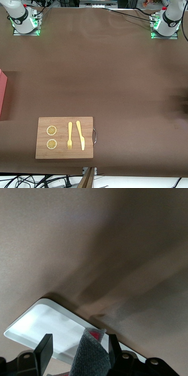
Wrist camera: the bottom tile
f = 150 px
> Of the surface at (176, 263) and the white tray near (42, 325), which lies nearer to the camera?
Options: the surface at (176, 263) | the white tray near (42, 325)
the surface at (176, 263)
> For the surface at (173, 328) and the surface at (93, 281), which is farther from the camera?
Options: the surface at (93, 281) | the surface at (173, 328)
the surface at (173, 328)
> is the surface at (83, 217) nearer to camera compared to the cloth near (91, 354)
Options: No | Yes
Yes
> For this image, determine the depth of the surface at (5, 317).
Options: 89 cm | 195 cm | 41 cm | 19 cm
19 cm
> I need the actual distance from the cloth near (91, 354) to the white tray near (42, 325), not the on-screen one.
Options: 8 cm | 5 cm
8 cm
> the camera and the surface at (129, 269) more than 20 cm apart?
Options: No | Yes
No
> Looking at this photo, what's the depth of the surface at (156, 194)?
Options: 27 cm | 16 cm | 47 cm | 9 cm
9 cm
